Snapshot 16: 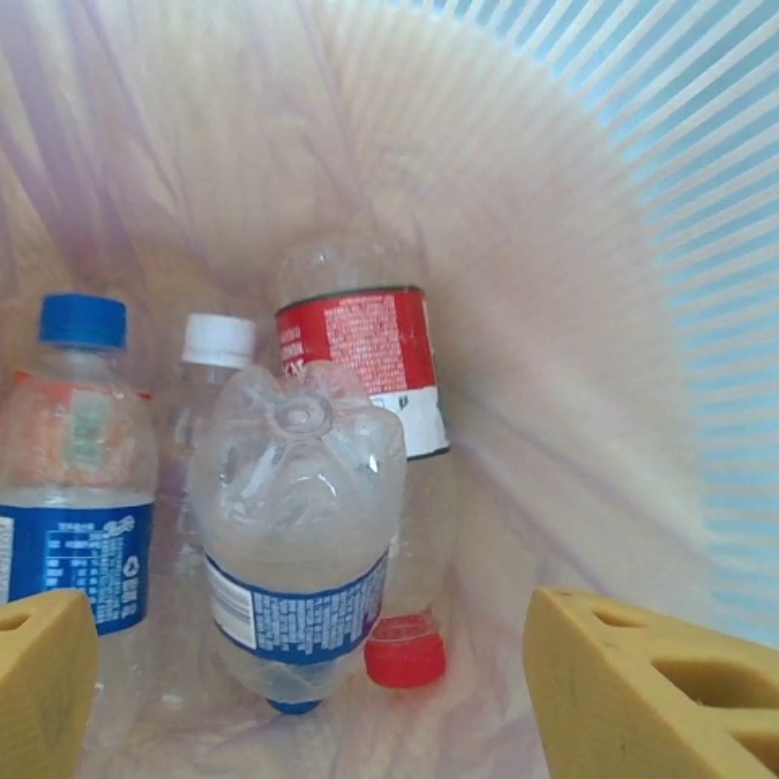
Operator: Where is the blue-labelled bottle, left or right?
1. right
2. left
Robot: 2. left
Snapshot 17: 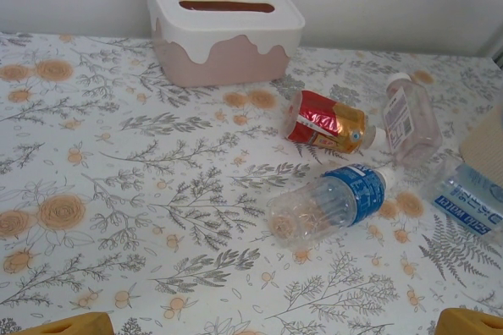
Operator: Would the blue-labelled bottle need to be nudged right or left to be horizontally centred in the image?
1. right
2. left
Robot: 2. left
